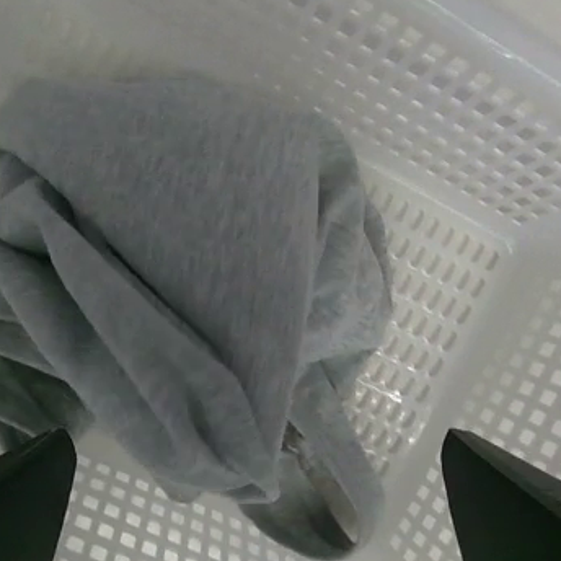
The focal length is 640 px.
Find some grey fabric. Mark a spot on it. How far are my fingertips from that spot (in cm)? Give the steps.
Where the fingertips would meet: pixel (255, 444), depth ≈ 14.9 cm
Grey fabric: pixel (178, 230), depth ≈ 22.7 cm
Forward = object depth - fingertip depth = 22.7 - 14.9 = 7.8 cm
Right of the fingertips ≈ -2.8 cm
Down from the fingertips ≈ -6.7 cm
Distance = sqrt(forward^2 + right^2 + down^2) = sqrt(7.8^2 + (-2.8)^2 + (-6.7)^2) = 10.7 cm
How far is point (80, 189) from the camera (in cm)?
22.3
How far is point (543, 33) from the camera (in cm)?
32.7
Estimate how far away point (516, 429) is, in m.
0.301
